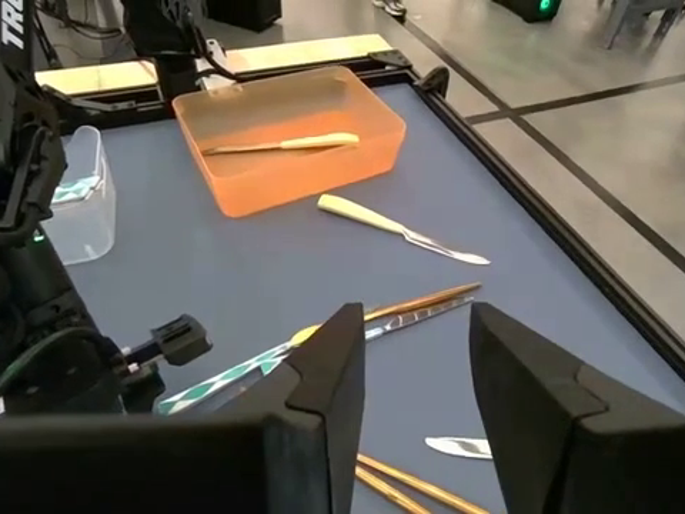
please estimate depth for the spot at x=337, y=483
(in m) 0.073 meters
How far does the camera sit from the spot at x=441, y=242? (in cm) 54.5 centimeters
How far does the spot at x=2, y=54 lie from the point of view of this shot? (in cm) 27.6 centimeters
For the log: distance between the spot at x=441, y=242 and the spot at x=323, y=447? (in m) 0.499 meters
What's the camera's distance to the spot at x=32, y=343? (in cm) 28.8 centimeters
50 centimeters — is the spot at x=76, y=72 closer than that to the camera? Nope
